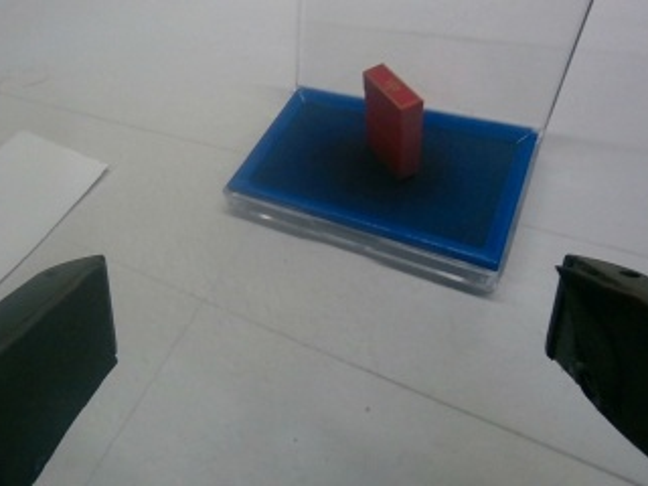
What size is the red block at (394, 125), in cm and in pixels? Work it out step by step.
Actual span ~ 4.7 cm
Opposite edges: (391, 71), (397, 176)
Span in the image = sqrt((397 - 391)**2 + (176 - 71)**2) = 105 px
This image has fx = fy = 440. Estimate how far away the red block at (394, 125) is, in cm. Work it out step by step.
Depth = focal length * actual span / span in the image = 440 * 4.7 / 105 = 19.7 cm
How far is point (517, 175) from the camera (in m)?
0.201
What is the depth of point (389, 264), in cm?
20.4
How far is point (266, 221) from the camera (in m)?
0.231
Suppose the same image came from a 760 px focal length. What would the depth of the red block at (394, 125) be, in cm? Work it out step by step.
Depth = focal length * actual span / span in the image = 760 * 4.7 / 105 = 34.0 cm
